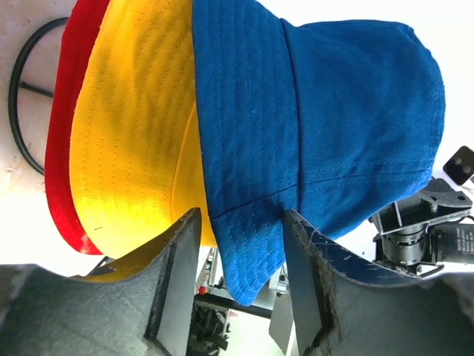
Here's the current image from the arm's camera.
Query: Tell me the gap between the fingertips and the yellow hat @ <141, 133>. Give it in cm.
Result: Roughly 6.4 cm
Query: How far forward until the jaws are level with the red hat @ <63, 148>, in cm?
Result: Roughly 1.9 cm
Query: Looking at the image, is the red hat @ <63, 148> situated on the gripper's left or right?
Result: Left
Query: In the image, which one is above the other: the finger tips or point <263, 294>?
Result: The finger tips
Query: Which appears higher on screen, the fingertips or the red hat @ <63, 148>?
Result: The red hat @ <63, 148>
